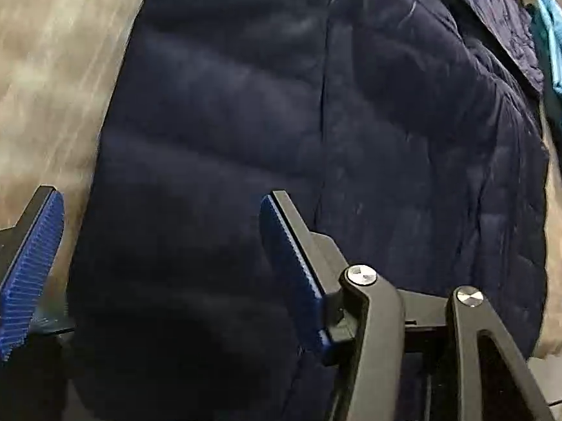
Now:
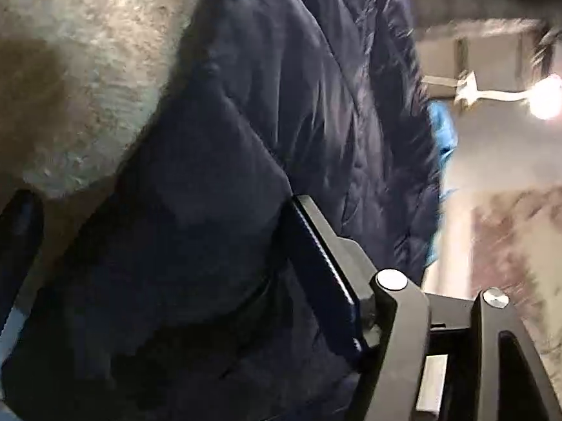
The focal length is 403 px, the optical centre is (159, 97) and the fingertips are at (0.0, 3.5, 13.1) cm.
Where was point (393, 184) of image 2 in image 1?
[444, 170]
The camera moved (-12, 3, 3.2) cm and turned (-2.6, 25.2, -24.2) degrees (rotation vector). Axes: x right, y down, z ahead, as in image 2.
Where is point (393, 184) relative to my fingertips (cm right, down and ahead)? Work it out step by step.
In image 1: (444, 170)
Lens distortion: significant, but it mostly cancels in the depth
Without the rotation = (444, 170) rotated by (2.6, -25.2, 24.2) degrees = (194, 200)
Disparity in x = 194 - 393 = -199 px
Pixels from centre = 194 - 159 = 35 px
Depth = (focal length * move right - pixels from centre * move ahead) / disparity = (403 * (-12) - 35 * 3.2) / (-199) = (-4836 - 112) / (-199) = -4948 / (-199) = 24.9 cm
Right of the camera: about 16.8 cm
Down from the camera: about 6.2 cm
Offset = (right, down, depth) - fingertips = (16.8, 6.2, 24.9) - (0.0, 3.5, 13.1) = (16.8, 2.7, 11.8) cm
Would closing now pinch that exact spot? no
